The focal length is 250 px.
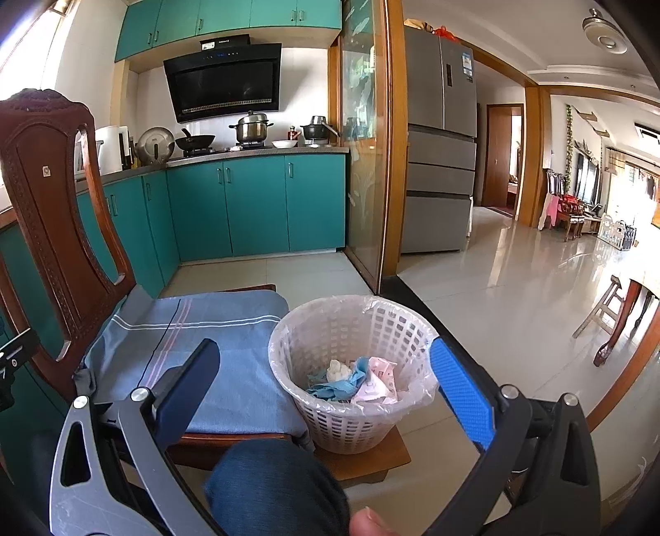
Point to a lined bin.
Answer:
(351, 371)

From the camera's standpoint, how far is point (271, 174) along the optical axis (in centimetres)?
161.6

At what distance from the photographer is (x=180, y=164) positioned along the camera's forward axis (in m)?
1.425

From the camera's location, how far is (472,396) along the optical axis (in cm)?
7.0

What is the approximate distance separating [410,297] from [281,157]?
1.221m

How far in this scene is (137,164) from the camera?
1403mm

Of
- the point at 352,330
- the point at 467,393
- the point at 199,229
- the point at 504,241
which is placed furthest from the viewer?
the point at 504,241

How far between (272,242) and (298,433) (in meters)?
1.627

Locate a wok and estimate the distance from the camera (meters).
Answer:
(196, 142), 1.523 meters

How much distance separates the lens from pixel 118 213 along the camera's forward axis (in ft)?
2.847

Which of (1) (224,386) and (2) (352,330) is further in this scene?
(2) (352,330)

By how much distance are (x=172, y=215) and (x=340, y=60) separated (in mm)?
1779

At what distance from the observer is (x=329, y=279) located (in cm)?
160.9

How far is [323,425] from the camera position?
33.7cm

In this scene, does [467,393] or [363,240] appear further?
[363,240]

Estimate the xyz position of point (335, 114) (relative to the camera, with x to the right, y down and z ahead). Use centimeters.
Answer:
(7.1, -127.9, 184.3)

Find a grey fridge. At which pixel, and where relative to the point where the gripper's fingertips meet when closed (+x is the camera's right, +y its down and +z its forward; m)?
[439,139], offset (0.824, -0.968, 1.428)

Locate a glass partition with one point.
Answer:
(363, 144)

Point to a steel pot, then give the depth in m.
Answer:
(250, 125), 1.606 m

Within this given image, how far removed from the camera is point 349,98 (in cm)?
154.9

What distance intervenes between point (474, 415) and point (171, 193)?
191.4cm

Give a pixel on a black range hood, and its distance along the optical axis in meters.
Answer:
(222, 83), 1.482 meters

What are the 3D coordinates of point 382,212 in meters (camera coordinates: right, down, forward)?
(0.285, -0.277, 1.254)
